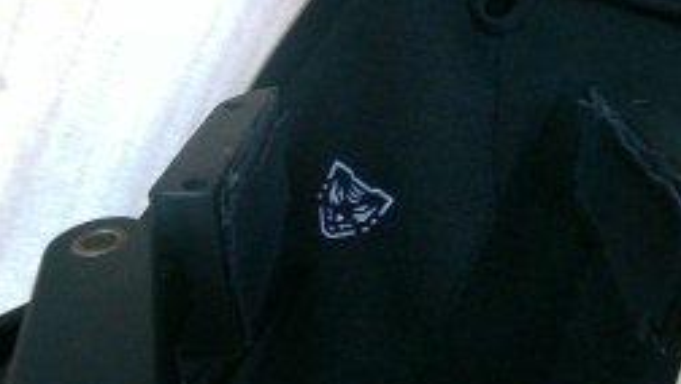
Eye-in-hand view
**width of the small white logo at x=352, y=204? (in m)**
About 0.011 m, judging by the image.

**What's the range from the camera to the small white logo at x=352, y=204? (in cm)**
9.4 cm from the camera.

